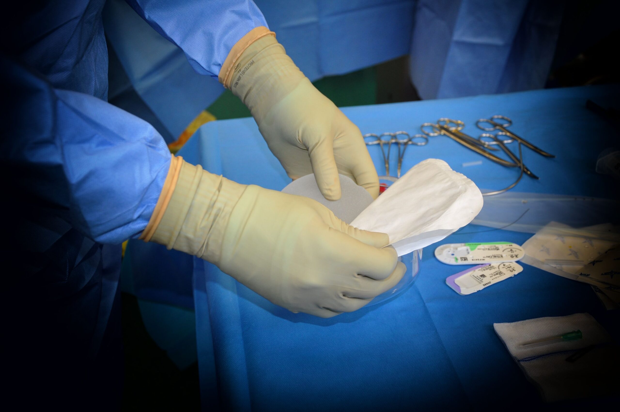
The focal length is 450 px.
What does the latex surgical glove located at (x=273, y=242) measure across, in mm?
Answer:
approx. 90 mm
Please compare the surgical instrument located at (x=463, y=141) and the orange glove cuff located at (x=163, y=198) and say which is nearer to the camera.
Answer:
the orange glove cuff
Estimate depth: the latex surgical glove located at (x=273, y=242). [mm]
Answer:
approx. 398 mm
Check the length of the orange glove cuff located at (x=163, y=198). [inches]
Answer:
approx. 3.1 in
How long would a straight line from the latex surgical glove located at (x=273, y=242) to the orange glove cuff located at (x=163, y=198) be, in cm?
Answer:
approx. 10.1 cm
